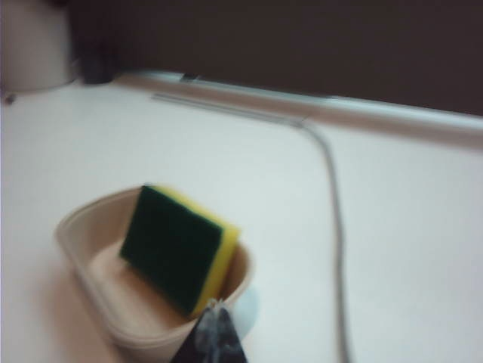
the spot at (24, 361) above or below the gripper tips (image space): below
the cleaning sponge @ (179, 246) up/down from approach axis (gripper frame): 112 mm down
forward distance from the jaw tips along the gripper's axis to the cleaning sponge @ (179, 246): 149 mm
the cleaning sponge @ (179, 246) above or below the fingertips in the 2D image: above
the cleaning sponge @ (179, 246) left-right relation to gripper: left
